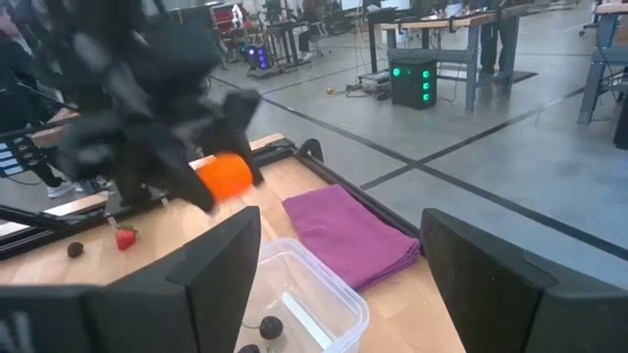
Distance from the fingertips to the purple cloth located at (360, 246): 35.1 cm.
